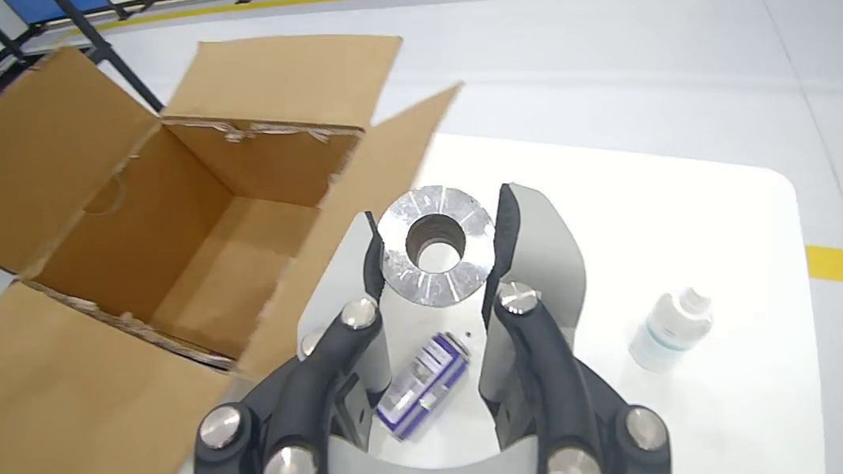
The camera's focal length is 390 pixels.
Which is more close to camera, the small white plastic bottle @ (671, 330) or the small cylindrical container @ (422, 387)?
the small white plastic bottle
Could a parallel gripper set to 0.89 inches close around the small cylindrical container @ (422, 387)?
no
